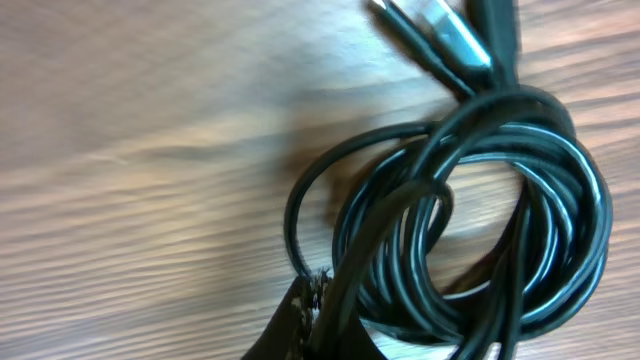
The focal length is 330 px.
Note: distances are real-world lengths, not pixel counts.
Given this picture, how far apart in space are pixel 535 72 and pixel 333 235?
0.326 ft

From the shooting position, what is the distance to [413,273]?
11.6 centimetres

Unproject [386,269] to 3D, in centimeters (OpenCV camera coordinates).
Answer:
(2.4, 3.3, 12.1)

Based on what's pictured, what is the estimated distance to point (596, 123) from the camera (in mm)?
125

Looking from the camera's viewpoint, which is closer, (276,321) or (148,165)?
(276,321)

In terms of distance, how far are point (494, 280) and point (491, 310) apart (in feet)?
0.040

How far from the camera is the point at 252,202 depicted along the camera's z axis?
5.36 inches

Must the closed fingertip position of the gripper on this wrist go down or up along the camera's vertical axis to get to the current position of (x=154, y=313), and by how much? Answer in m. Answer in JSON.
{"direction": "down", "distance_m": 0.027}

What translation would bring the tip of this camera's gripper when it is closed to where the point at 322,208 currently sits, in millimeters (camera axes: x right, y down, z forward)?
(2, -22, 40)

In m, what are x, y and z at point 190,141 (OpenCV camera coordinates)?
(-0.053, -0.016, 0.132)

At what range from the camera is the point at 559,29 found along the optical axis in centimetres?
11.9

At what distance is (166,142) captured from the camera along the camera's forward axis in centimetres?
13.2

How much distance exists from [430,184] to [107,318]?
0.156 meters

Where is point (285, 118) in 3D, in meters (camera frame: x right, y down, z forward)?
(-0.014, -0.025, 0.129)

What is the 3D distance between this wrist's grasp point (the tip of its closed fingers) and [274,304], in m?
0.058

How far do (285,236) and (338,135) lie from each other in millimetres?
47

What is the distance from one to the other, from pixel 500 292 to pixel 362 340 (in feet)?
0.309

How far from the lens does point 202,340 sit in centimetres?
15.0

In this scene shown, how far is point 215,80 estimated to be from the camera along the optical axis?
0.127 meters

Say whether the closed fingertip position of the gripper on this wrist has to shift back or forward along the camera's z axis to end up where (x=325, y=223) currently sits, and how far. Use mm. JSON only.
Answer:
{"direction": "forward", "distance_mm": 42}

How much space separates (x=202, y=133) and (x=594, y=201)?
15.0 centimetres

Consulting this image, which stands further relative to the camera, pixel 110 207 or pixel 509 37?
pixel 110 207

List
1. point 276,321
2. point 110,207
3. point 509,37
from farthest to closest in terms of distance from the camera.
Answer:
point 110,207
point 509,37
point 276,321

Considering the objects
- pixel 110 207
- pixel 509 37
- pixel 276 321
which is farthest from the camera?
pixel 110 207

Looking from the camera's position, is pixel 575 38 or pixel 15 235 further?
pixel 15 235

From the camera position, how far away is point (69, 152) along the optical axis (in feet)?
0.441

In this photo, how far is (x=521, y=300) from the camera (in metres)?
0.123
